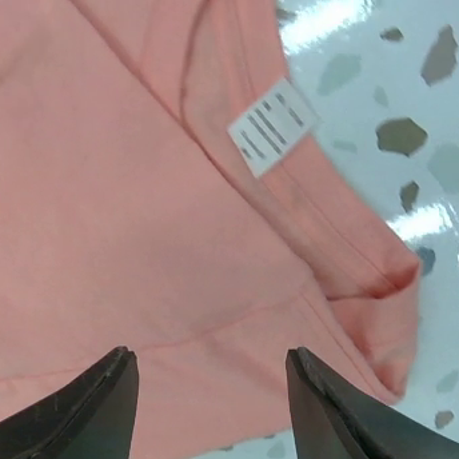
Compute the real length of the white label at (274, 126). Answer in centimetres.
About 4 centimetres
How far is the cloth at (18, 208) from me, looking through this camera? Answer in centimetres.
About 25 centimetres
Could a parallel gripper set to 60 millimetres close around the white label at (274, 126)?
Yes
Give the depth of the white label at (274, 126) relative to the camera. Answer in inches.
About 9 inches
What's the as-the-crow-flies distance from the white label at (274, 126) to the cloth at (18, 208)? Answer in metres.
About 0.12 metres
